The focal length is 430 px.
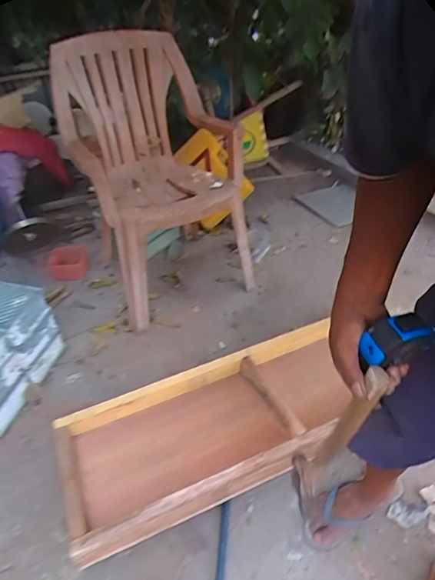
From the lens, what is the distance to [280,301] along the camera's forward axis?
165.0cm

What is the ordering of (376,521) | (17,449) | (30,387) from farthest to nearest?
1. (30,387)
2. (17,449)
3. (376,521)

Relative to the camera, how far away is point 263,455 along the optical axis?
1083 mm

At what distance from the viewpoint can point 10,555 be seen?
1.019 metres

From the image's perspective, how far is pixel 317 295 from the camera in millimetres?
1638

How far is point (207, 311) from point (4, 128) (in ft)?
3.973

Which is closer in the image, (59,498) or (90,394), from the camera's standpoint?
(59,498)

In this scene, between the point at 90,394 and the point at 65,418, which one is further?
the point at 90,394

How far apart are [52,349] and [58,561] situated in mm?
633

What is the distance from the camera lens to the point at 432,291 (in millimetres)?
662

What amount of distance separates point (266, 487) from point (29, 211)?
1.590m

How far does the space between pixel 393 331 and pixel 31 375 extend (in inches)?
46.08

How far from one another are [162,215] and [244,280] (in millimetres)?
468

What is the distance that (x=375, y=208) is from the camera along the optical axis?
53.7cm

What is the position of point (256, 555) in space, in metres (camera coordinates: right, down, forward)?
(0.090, 0.615, 1.008)

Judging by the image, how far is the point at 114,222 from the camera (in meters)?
1.323

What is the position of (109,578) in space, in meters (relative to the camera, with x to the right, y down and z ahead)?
(-0.244, 0.650, 0.981)

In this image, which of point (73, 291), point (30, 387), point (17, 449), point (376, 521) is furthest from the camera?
point (73, 291)

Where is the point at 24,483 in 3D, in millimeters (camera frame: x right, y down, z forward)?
(-506, 506, 1136)

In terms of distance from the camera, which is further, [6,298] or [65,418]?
[6,298]

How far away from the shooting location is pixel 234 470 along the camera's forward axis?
1.058m

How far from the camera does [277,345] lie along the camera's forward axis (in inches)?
55.37

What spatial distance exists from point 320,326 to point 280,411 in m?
0.341
